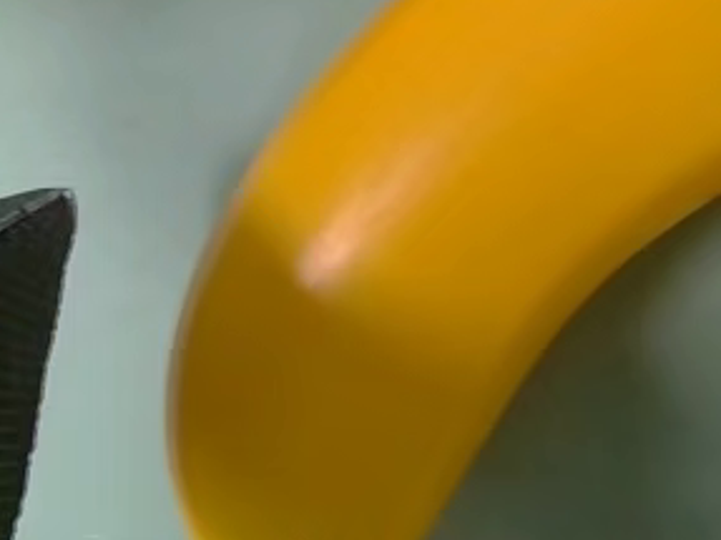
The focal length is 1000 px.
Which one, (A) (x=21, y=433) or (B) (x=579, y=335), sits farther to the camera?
(B) (x=579, y=335)

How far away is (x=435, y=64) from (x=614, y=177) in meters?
0.02

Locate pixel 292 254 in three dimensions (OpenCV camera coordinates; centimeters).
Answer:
(-0.6, -0.2, 9.1)

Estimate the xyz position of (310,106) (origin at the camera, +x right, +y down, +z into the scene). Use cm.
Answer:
(-0.5, -1.6, 9.5)

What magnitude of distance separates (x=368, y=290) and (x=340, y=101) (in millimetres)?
18

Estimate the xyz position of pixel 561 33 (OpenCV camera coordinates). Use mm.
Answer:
(18, -21, 88)

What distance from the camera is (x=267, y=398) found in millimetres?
93

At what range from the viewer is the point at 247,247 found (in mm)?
94

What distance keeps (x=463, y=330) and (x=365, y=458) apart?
0.048 ft

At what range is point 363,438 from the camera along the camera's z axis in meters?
0.09

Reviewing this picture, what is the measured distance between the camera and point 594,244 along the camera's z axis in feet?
0.31

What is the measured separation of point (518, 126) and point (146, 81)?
5.5 cm

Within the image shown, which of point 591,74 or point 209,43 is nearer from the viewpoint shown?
point 591,74

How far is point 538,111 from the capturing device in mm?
89

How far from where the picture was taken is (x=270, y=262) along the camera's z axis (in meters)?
0.09

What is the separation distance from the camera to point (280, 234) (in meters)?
0.09

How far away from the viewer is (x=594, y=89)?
0.09 meters

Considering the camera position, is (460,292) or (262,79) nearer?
(460,292)

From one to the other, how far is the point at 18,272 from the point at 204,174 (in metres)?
0.04

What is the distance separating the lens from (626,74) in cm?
8.8
